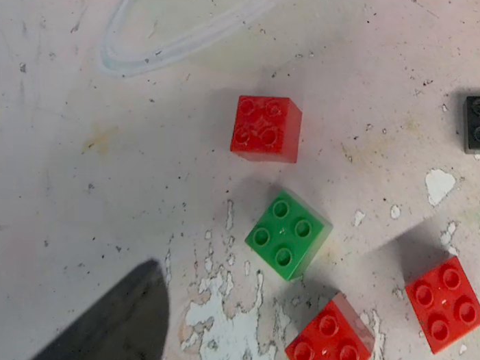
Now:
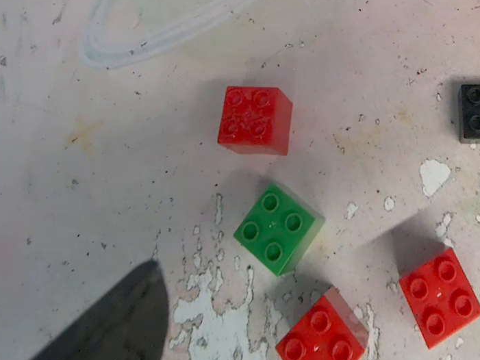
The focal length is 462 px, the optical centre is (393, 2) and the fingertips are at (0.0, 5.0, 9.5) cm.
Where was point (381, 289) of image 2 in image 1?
[386, 295]
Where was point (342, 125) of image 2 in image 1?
[349, 134]
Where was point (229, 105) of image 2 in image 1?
[241, 113]
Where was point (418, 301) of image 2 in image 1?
[423, 307]
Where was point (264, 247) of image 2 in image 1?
[275, 252]
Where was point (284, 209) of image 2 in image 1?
[294, 215]
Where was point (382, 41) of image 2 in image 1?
[389, 52]
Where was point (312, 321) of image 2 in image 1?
[320, 325]
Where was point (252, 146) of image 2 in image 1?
[263, 153]
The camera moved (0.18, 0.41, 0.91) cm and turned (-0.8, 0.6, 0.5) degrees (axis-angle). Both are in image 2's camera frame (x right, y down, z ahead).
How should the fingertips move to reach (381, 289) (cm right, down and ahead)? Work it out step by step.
Match in image 1: (386, 295)
Lens distortion: small
Without the rotation = (386, 295) rotated by (0.8, -0.6, -0.5) degrees = (384, 286)
Disparity in x = 384 - 381 = 3 px, too small to triangulate
Depth by eye ≈ 26.7 cm
Right of the camera ≈ -0.7 cm
Down from the camera ≈ 15.4 cm
Offset = (right, down, depth) - fingertips = (-0.7, 15.4, 26.7) - (0.0, 5.0, 9.5) = (-0.7, 10.4, 17.2) cm
Between the fingers? no
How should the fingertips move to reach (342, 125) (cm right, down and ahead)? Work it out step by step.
Match in image 1: (349, 134)
Lens distortion: small
Without the rotation = (349, 134) rotated by (0.8, -0.6, -0.5) degrees = (345, 128)
Disparity in x = 345 - 342 = 3 px, too small to triangulate
Depth by eye ≈ 30.2 cm
Right of the camera ≈ -3.3 cm
Down from the camera ≈ 7.5 cm
Offset = (right, down, depth) - fingertips = (-3.3, 7.5, 30.2) - (0.0, 5.0, 9.5) = (-3.3, 2.5, 20.7) cm
Between the fingers? no
